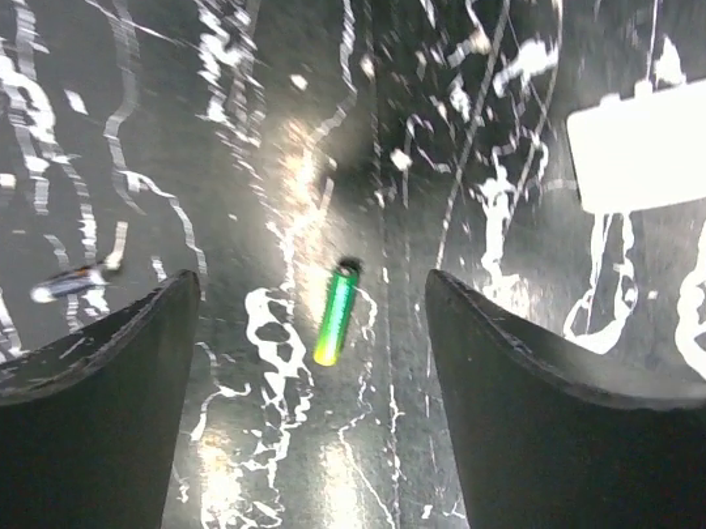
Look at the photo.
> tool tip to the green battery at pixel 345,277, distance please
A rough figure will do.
Looks like 6 cm.
